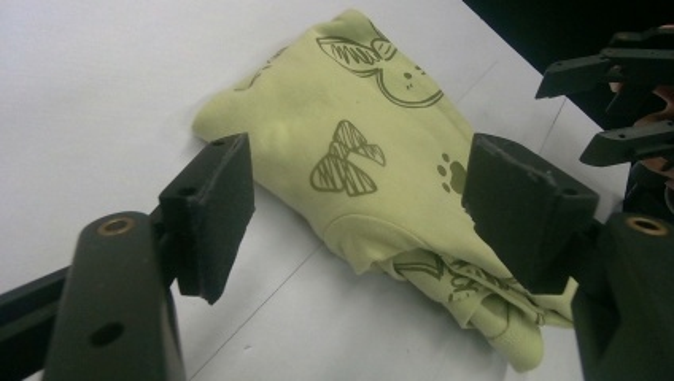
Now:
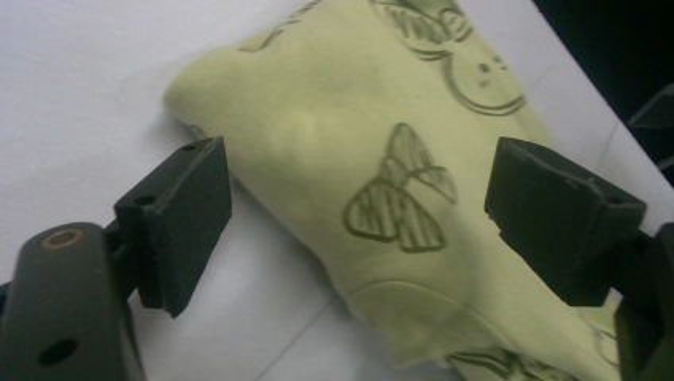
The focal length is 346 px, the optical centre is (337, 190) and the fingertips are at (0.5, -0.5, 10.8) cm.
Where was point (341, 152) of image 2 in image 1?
[305, 143]
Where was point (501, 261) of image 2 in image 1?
[416, 196]
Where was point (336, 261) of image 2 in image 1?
[310, 211]
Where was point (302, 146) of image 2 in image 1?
[280, 142]
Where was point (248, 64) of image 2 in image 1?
[241, 98]
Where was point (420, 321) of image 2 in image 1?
[366, 238]
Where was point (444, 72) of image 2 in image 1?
[378, 83]
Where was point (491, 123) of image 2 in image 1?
[417, 113]
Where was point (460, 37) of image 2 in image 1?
[388, 57]
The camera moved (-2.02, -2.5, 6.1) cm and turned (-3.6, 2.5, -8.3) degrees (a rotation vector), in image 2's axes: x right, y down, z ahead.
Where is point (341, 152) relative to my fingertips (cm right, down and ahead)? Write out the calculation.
Same point in image 1: (305, 143)
Lens distortion: small
Without the rotation = (305, 143) rotated by (3.6, -2.5, 8.3) degrees = (298, 115)
Disparity in x = 298 - 341 = -43 px
Pixels from centre = 298 - 337 = -39 px
Depth = (focal length * move right - pixels from centre * move ahead) / disparity = (346 * (-2.02) - (-39) * 6.1) / (-43) = (-698.92 - (-237.9)) / (-43) = -461.02 / (-43) = 10.7 cm
Right of the camera = (x - centre x) * depth / focal length = (341 - 337) * 10.7 / 346 = 0.1 cm
Down from the camera = (y - centre y) * depth / focal length = (152 - 190) * 10.7 / 346 = -1.2 cm
From the fingertips = (right, down, depth) - fingertips = (0.1, -1.2, 10.7) - (0.5, -0.5, 10.8) = (-0.4, -0.7, -0.1) cm
Between the fingers? yes
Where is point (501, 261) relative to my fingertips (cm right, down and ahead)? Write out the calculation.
Same point in image 1: (416, 196)
Lens distortion: small
Without the rotation = (416, 196) rotated by (3.6, -2.5, 8.3) degrees = (400, 185)
Disparity in x = 400 - 501 = -101 px
Pixels from centre = 400 - 337 = 63 px
Depth = (focal length * move right - pixels from centre * move ahead) / disparity = (346 * (-2.02) - 63 * 6.1) / (-101) = (-698.92 - 384.3) / (-101) = -1083.22 / (-101) = 10.7 cm
Right of the camera = (x - centre x) * depth / focal length = (501 - 337) * 10.7 / 346 = 5.1 cm
Down from the camera = (y - centre y) * depth / focal length = (261 - 190) * 10.7 / 346 = 2.2 cm
From the fingertips = (right, down, depth) - fingertips = (5.1, 2.2, 10.7) - (0.5, -0.5, 10.8) = (4.6, 2.7, -0.1) cm
Between the fingers? no
